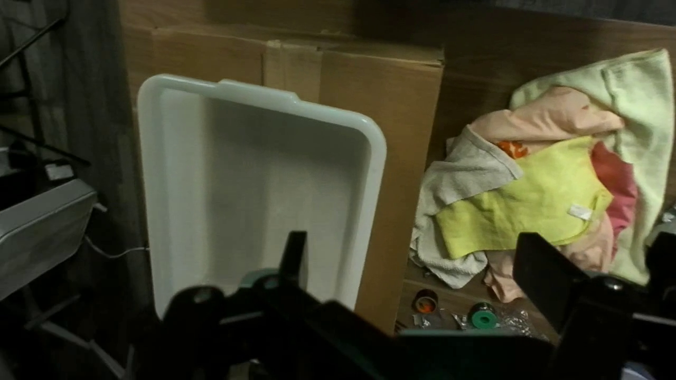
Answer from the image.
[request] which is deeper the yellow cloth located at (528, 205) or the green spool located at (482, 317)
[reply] The green spool
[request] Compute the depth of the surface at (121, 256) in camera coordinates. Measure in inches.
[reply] About 83.6 in
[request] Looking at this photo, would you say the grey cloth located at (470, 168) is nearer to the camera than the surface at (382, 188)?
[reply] Nope
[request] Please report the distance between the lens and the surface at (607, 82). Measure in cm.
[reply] About 60.2 cm
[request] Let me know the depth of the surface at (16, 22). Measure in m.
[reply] About 1.687 m
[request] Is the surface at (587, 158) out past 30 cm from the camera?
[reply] Yep
